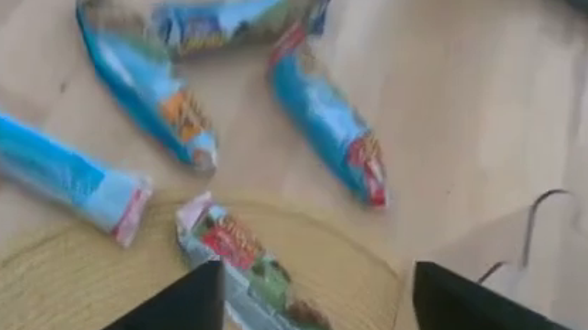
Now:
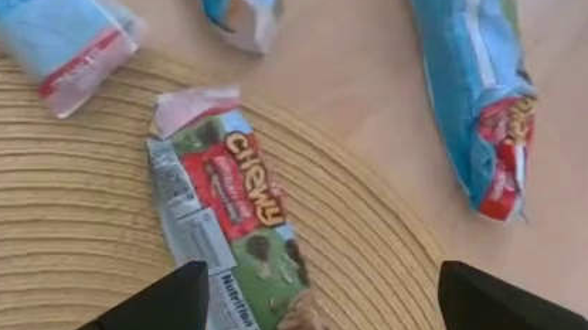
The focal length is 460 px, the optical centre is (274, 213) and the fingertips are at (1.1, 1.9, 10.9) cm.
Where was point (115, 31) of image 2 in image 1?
[139, 188]
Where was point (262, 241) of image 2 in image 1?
[258, 266]
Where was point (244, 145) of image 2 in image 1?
[227, 221]
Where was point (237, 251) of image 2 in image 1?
[248, 276]
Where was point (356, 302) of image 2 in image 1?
[322, 280]
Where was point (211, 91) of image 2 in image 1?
[198, 198]
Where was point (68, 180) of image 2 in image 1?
[142, 277]
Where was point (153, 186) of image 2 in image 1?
[188, 260]
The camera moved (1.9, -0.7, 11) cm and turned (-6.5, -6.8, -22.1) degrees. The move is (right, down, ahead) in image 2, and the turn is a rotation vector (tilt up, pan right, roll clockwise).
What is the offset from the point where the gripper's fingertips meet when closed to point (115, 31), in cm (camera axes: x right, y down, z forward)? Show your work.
In image 1: (139, 188)
Lens distortion: small
Without the rotation = (139, 188) rotated by (6.5, 6.8, 22.1) degrees = (222, 99)
Parallax in x = 222 - 115 = 107 px
Pixels from centre = 222 - 274 = -52 px
Depth = (focal length * move right - pixels from centre * move ahead) / parallax = (460 * 1.9 - (-52) * 11) / 107 = (874 - (-572)) / 107 = 1446 / 107 = 13.5 cm
Right of the camera = (x - centre x) * depth / focal length = (115 - 274) * 13.5 / 460 = -4.7 cm
Down from the camera = (y - centre y) * depth / focal length = (31 - 213) * 13.5 / 460 = -5.3 cm
From the fingertips = (right, down, depth) - fingertips = (-4.7, -5.3, 13.5) - (1.1, 1.9, 10.9) = (-5.8, -7.2, 2.6) cm
Between the fingers? no
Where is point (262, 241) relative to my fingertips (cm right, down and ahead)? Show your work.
In image 1: (258, 266)
Lens distortion: small
Without the rotation = (258, 266) rotated by (6.5, 6.8, 22.1) degrees = (303, 215)
Parallax in x = 303 - 262 = 41 px
Pixels from centre = 303 - 274 = 29 px
Depth = (focal length * move right - pixels from centre * move ahead) / parallax = (460 * 1.9 - 29 * 11) / 41 = (874 - 319) / 41 = 555 / 41 = 13.5 cm
Right of the camera = (x - centre x) * depth / focal length = (262 - 274) * 13.5 / 460 = -0.4 cm
Down from the camera = (y - centre y) * depth / focal length = (241 - 213) * 13.5 / 460 = 0.8 cm
From the fingertips = (right, down, depth) - fingertips = (-0.4, 0.8, 13.5) - (1.1, 1.9, 10.9) = (-1.5, -1.1, 2.6) cm
Between the fingers? no
